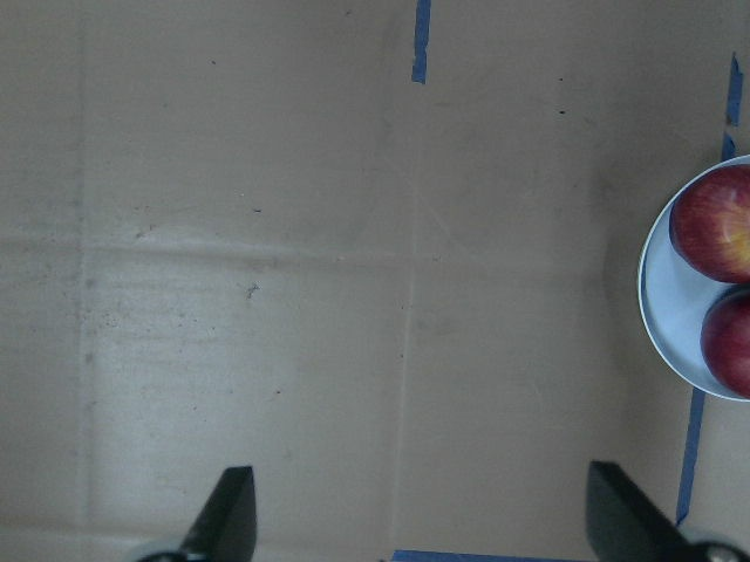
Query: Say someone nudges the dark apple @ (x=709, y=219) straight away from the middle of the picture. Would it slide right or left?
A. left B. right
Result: B
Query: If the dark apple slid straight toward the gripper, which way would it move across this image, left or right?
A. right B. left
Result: B
